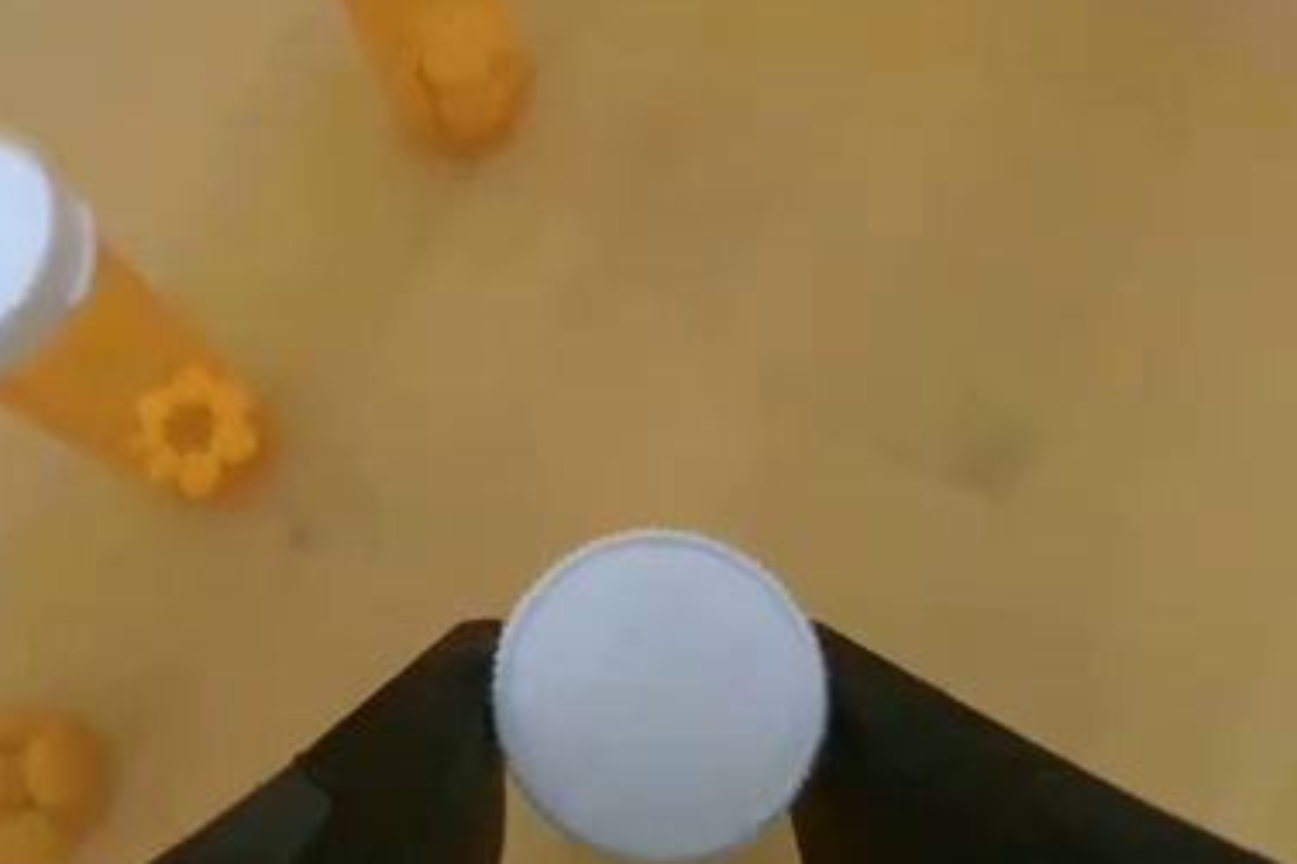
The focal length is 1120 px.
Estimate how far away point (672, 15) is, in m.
0.178
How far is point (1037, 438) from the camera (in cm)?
15.0
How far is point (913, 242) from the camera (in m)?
0.161
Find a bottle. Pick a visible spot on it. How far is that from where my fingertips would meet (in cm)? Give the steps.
Where the fingertips would meet: at (649, 677), depth ~ 11.0 cm
Bottle: at (662, 697), depth ~ 8.8 cm
Forward = object depth - fingertip depth = 8.8 - 11.0 = -2.2 cm
Right of the fingertips ~ -0.1 cm
Down from the fingertips ~ -0.2 cm
Straight-line distance = sqrt(forward**2 + right**2 + down**2) = sqrt((-2.2)**2 + (-0.1)**2 + (-0.2)**2) = 2.2 cm
